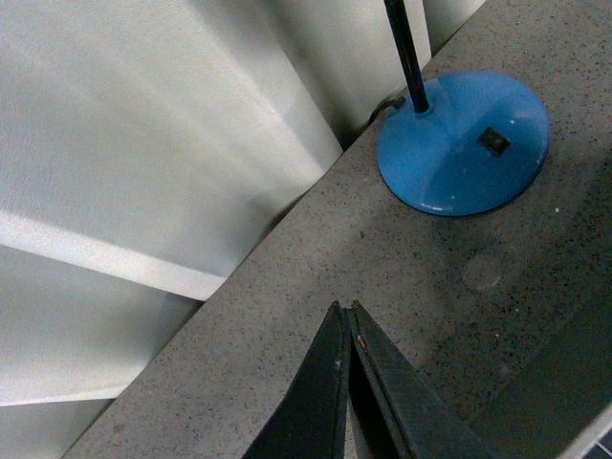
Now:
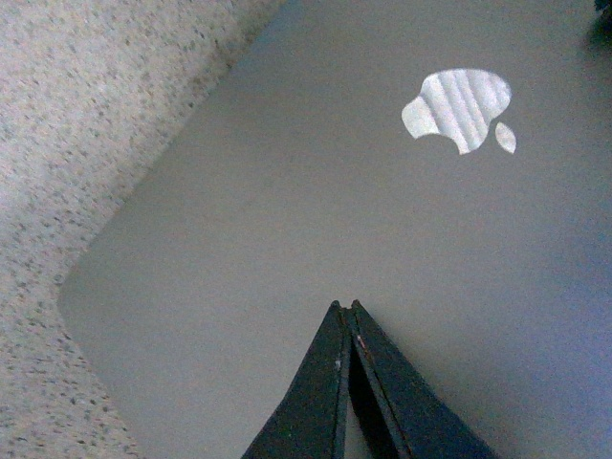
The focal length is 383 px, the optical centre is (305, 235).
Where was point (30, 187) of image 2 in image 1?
hidden
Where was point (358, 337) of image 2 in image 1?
on the gripper
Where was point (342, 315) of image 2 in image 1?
on the gripper
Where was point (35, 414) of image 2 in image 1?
out of view
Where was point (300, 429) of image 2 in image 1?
on the gripper
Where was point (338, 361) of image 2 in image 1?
on the gripper
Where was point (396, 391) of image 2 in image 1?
on the gripper
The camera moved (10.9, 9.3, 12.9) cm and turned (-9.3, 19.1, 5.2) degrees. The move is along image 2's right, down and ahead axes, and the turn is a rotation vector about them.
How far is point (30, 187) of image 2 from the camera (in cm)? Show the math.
In image 1: hidden, so can't triangulate
Estimated depth ≈ 18.7 cm
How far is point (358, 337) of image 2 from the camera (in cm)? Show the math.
In image 1: it moves with the camera, so can't triangulate
Estimated depth ≈ 8.3 cm
